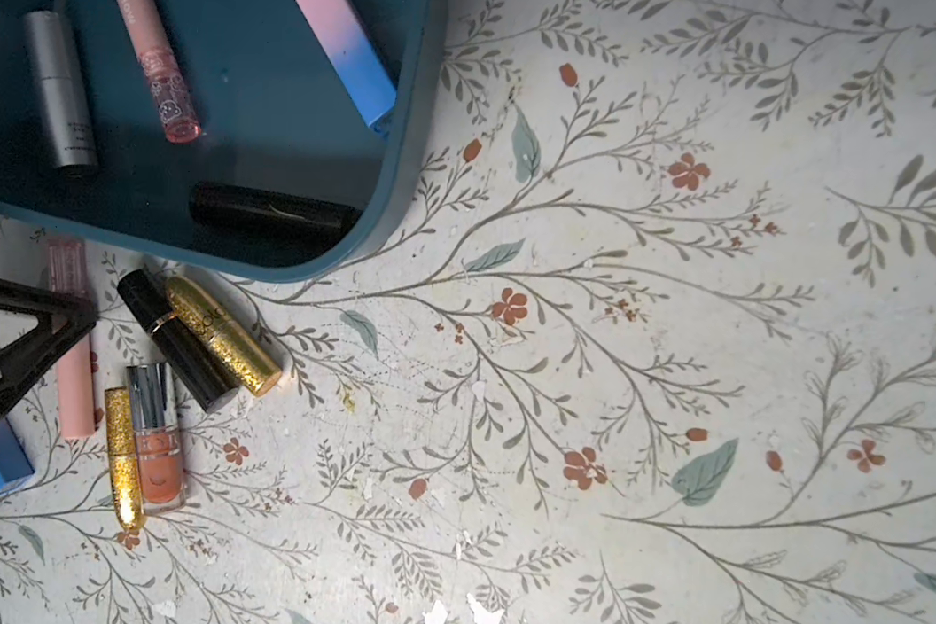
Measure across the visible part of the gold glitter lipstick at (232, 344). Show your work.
True size ≈ 7.6 cm
Edge pixels: (166, 274), (272, 387)
Size in pixels = √((272 − 166)² + (387 − 274)²) = 155 px
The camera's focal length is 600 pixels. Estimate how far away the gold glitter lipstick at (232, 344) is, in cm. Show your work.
Depth = focal length × true size ÷ size in pixels = 600 × 7.6 ÷ 155 = 29.4 cm
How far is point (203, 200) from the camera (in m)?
0.286
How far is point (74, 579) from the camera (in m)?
0.356
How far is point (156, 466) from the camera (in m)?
0.309
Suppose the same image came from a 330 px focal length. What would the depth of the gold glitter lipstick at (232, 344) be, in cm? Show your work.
Depth = focal length × true size ÷ size in pixels = 330 × 7.6 ÷ 155 = 16.2 cm
